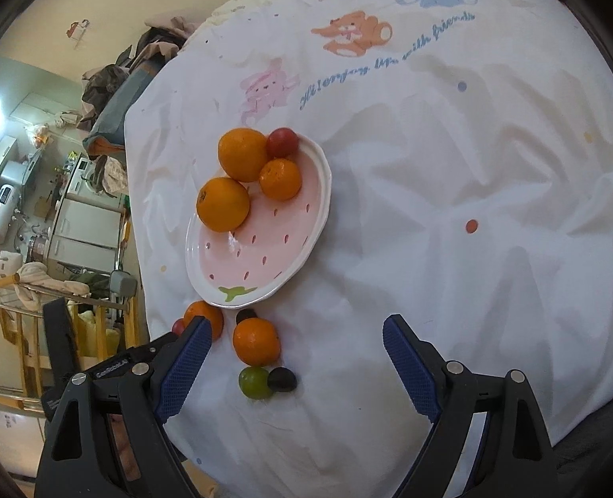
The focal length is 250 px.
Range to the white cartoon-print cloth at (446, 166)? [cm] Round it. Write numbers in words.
Sixteen centimetres.

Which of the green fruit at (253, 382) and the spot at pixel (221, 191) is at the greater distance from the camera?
The spot at pixel (221, 191).

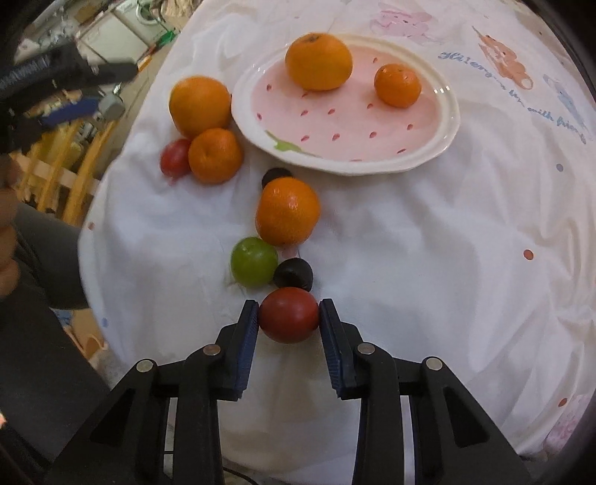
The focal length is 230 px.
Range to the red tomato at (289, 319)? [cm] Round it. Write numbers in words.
Eleven centimetres.

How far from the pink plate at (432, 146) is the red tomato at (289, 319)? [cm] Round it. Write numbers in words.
Fifteen centimetres.

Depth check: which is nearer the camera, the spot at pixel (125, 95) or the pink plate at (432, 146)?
The pink plate at (432, 146).

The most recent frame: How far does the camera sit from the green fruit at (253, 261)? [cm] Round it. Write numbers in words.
Fourteen centimetres.

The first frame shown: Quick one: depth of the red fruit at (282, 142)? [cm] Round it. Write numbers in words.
Twenty-two centimetres.

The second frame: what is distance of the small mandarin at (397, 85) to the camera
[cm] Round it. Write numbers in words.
Fourteen centimetres.

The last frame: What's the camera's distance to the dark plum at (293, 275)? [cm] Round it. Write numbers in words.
Thirteen centimetres.

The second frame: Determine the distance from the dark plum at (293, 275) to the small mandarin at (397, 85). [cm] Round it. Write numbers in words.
Seventeen centimetres.

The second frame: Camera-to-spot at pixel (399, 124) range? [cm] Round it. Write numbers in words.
Sixteen centimetres.

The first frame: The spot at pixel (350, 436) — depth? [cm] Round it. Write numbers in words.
Thirteen centimetres.

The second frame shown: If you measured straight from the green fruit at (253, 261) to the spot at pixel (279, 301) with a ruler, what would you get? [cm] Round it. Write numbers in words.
Three centimetres.

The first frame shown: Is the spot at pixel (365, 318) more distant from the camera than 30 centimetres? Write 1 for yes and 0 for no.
0

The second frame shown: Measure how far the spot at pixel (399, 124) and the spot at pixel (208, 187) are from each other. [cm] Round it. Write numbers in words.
Seventeen centimetres.

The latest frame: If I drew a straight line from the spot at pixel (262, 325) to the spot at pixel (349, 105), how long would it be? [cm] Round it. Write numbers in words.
Nineteen centimetres.

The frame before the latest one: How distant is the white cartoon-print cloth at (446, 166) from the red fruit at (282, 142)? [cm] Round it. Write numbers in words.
Fifteen centimetres.

